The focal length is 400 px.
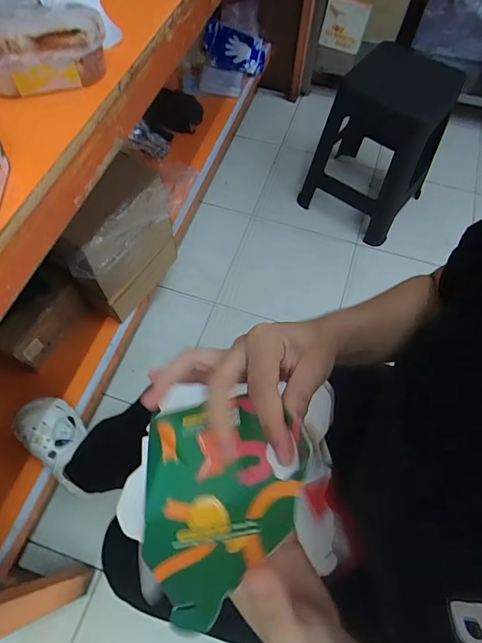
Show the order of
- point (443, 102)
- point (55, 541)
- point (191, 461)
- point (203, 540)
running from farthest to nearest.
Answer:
point (443, 102) → point (55, 541) → point (191, 461) → point (203, 540)

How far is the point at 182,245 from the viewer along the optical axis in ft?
4.481

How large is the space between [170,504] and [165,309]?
1.086 metres

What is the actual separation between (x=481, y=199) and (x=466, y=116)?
0.305 meters

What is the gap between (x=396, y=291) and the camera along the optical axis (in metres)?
0.418

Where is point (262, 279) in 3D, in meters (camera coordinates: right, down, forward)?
(0.077, -0.154, 1.454)

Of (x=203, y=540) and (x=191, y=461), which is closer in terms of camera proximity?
(x=203, y=540)

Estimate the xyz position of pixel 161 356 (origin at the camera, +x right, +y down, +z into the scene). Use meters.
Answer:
(-0.267, 0.117, 1.335)

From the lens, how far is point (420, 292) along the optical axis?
41.3 cm

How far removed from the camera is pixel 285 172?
1.571 metres

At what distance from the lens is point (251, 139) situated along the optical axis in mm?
1608

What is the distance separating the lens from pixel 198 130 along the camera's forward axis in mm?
1437

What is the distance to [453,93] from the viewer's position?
1.136 m

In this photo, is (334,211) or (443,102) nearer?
(443,102)

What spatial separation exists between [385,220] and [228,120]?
0.676 metres

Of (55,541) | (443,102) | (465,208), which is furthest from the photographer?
(465,208)

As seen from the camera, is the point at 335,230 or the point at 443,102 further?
the point at 335,230

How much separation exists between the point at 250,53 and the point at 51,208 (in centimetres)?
137.5

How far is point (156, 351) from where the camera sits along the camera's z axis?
1.329 metres

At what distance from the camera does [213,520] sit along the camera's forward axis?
0.230 m

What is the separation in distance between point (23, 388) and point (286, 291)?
90.1 cm

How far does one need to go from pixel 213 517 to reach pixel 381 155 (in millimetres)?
1585

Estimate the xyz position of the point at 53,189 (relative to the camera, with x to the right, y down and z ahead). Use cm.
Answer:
(-19.9, -14.1, 42.2)
